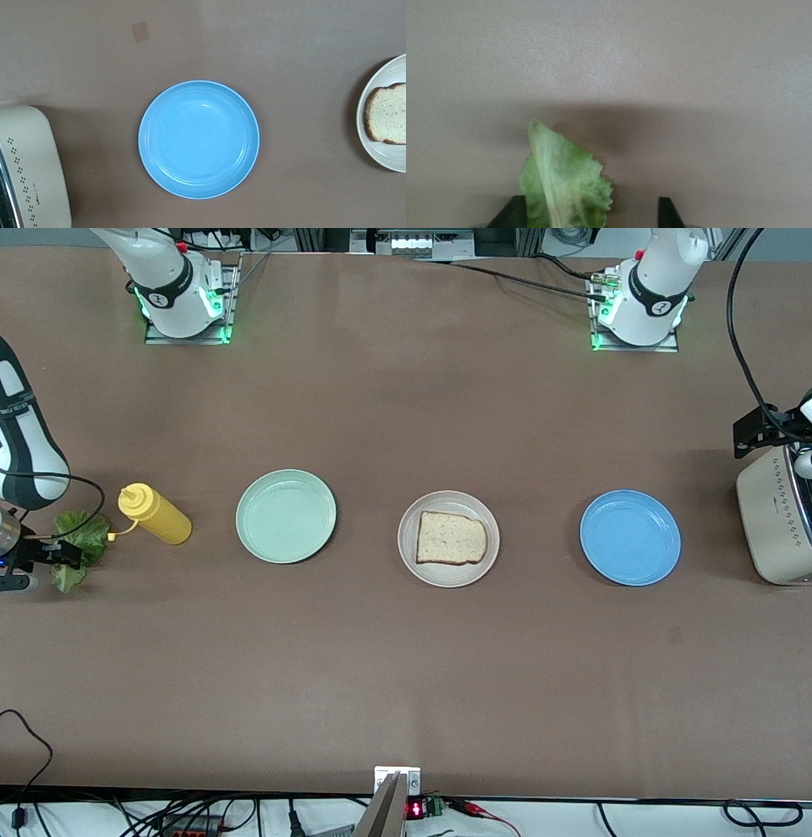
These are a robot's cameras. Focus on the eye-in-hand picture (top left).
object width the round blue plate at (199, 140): 20 cm.
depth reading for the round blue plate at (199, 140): 53 cm.
